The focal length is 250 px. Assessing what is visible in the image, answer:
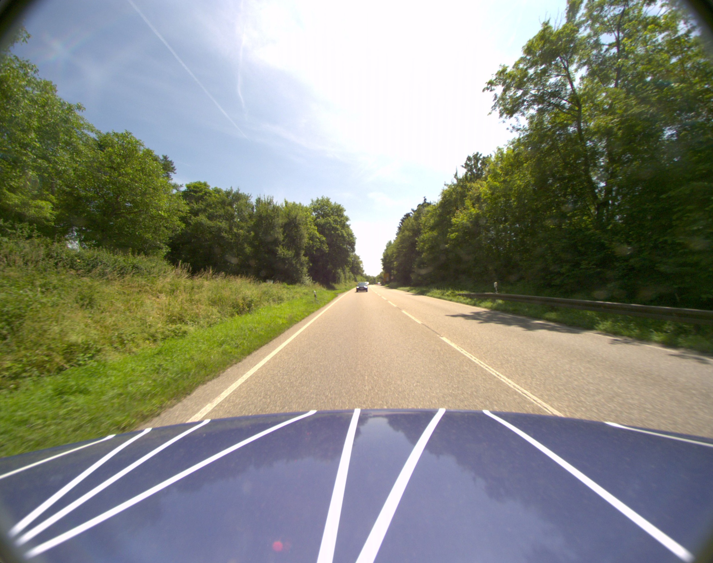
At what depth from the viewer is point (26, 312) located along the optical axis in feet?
16.6

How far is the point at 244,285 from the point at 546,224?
17.3 m

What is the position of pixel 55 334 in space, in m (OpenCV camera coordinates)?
(-6.12, 1.02, 5.07)

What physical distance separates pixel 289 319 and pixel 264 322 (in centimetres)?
121

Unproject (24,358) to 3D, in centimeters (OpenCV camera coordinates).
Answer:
(-592, 132, 445)

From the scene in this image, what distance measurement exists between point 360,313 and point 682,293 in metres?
11.7

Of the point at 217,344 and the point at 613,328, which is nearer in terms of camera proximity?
the point at 217,344

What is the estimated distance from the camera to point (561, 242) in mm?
13273

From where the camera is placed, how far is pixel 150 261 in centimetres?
1812

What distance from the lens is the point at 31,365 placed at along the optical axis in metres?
4.38

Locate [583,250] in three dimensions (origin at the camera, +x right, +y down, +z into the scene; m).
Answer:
(10.25, -1.54, 11.40)

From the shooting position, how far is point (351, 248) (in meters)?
47.4

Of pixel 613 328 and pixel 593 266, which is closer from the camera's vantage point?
pixel 613 328

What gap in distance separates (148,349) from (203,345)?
1.67m

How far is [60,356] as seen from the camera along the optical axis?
4783 millimetres

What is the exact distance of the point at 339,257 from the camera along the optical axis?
45629mm

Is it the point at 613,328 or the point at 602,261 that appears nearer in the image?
the point at 613,328

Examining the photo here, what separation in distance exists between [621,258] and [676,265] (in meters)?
3.49

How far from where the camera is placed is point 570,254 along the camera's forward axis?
12275mm

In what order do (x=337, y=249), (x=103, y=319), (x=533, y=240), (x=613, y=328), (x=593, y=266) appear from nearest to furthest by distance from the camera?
(x=103, y=319) < (x=613, y=328) < (x=593, y=266) < (x=533, y=240) < (x=337, y=249)

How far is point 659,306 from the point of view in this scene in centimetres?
869

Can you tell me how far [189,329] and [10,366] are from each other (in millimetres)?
4006

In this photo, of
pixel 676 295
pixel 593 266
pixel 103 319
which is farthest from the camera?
pixel 593 266
